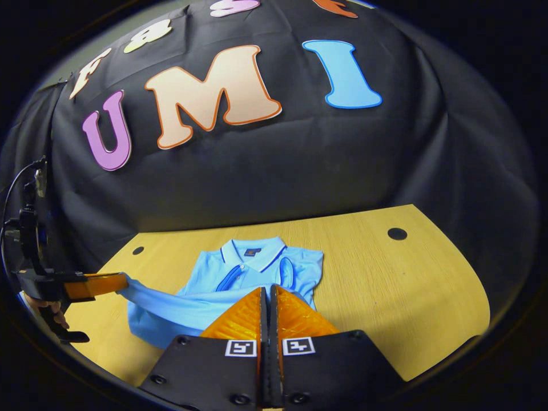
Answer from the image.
What distance separates the table at column 392, row 286 from the camera? 10.3 in
How far does the camera sit from the shirt at column 244, row 273? 14.6 in
depth of point column 142, row 280 14.5 in
Say the depth of point column 124, row 198. 20.3 in
